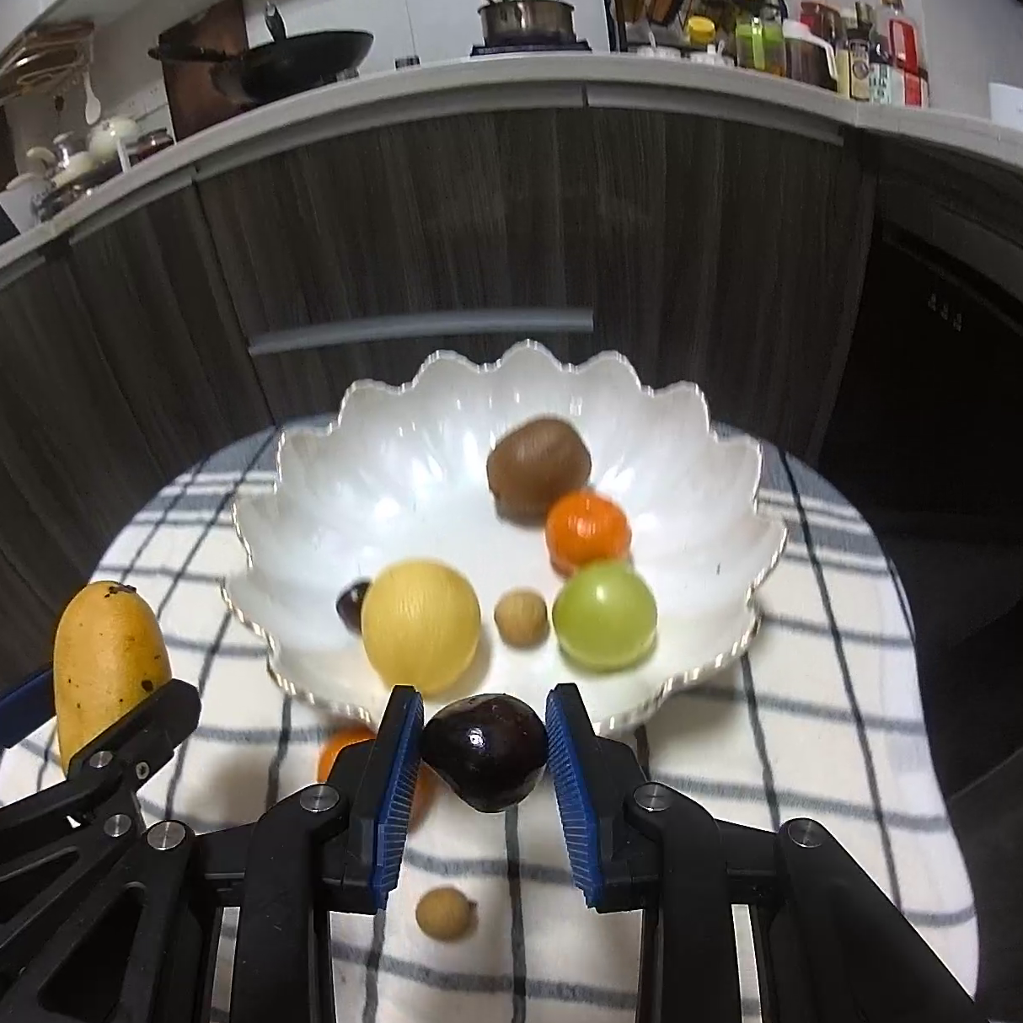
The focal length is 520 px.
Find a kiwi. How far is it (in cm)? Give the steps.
Pixel: (538, 461)
Opposite edges: (495, 502), (577, 432)
Size in the image = √((577 − 495)² + (502 − 432)²) = 108 px
True size ≈ 6.4 cm
Distance from the camera = focal length × true size ÷ size in the image = 520 × 6.4 ÷ 108 = 30.8 cm
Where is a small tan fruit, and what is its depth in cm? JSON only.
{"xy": [444, 913], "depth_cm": 16.8}
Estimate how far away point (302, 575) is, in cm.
28.1
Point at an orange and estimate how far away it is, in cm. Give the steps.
Pixel: (585, 526)
Opposite edges: (546, 542), (625, 515)
Size in the image = √((625 − 546)² + (542 − 515)²) = 83 px
True size ≈ 4.4 cm
Distance from the camera = focal length × true size ÷ size in the image = 520 × 4.4 ÷ 83 = 27.6 cm
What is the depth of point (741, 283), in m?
0.600
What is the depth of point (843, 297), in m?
0.558
